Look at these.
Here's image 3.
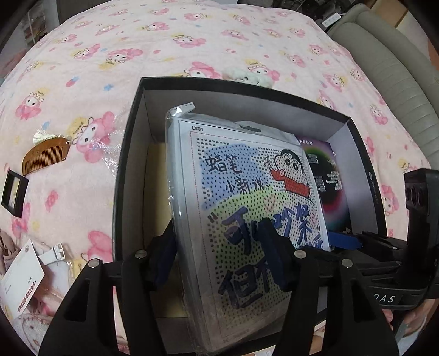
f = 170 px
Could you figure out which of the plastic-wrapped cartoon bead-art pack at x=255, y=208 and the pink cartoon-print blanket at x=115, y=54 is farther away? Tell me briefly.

The pink cartoon-print blanket is deeper.

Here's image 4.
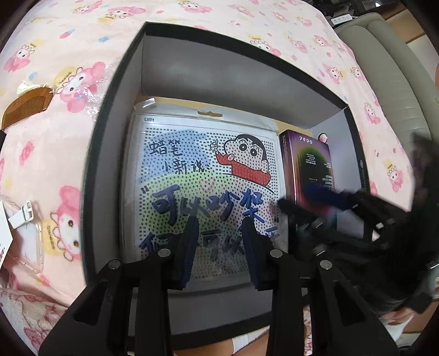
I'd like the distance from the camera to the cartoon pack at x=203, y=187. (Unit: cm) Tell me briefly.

About 15.1 cm from the camera.

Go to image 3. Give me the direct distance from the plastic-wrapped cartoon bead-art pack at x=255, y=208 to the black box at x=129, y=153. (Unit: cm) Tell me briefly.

About 10.5 cm, straight-line.

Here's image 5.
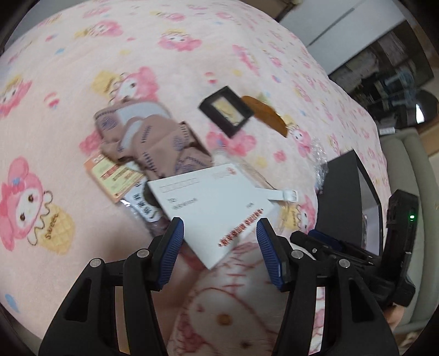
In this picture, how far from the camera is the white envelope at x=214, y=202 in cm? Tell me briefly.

Roughly 16.1 cm from the viewpoint.

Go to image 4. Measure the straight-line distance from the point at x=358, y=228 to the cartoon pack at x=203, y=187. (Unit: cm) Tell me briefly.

I'd say 22.8 cm.

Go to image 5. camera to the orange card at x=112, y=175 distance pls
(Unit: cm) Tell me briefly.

Approximately 14.2 cm.

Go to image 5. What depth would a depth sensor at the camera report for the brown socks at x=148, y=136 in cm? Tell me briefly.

Looks like 15.1 cm.

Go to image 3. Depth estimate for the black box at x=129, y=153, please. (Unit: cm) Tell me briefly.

11.2 cm or so.

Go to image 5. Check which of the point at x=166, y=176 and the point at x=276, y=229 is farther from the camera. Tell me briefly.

I'd go with the point at x=276, y=229.

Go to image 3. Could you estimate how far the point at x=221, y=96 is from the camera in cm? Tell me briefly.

Close to 16.2 cm.

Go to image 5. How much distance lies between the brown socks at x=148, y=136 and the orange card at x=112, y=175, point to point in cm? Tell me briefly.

5.2 cm or so.

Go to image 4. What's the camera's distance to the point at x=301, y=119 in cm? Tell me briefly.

The depth is 24.8 cm.

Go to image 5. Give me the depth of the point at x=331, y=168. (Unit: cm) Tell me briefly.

The camera is 33.0 cm from the point at x=331, y=168.

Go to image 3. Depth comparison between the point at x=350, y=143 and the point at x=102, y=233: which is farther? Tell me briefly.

I think the point at x=350, y=143.

